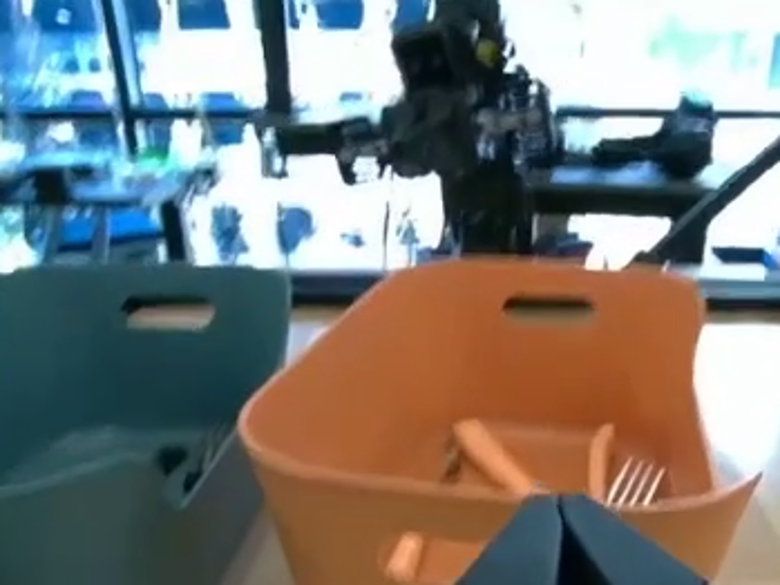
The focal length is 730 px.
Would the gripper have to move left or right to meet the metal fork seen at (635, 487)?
Pretty sure it's right.
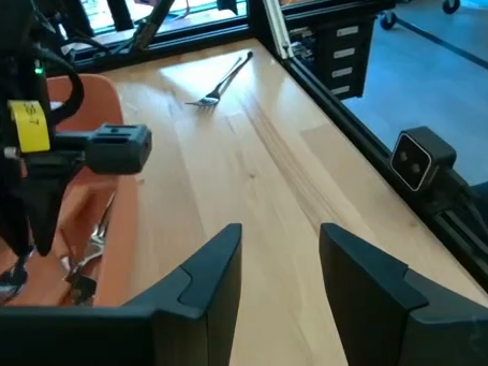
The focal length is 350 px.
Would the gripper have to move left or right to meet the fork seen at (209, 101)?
Pretty sure it's left.
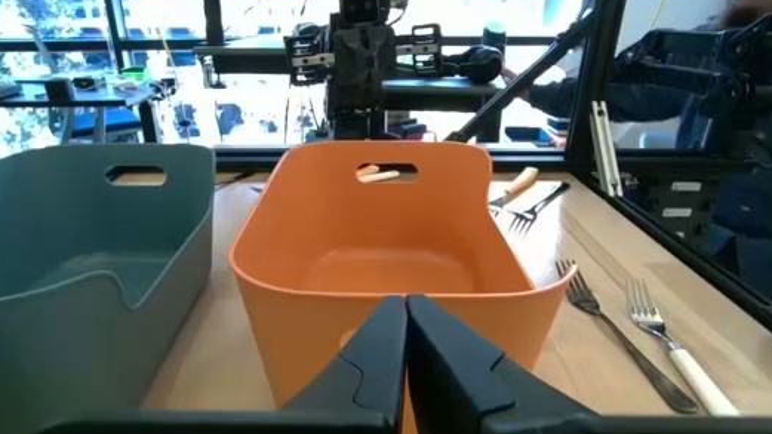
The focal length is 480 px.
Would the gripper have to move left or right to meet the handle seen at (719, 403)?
Pretty sure it's right.
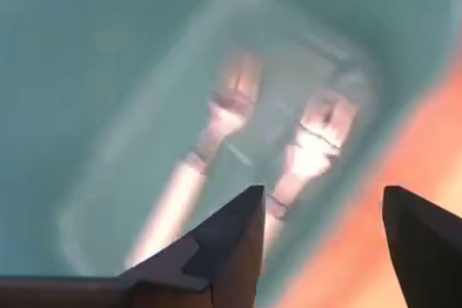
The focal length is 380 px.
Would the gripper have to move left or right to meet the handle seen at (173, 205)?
Pretty sure it's left.
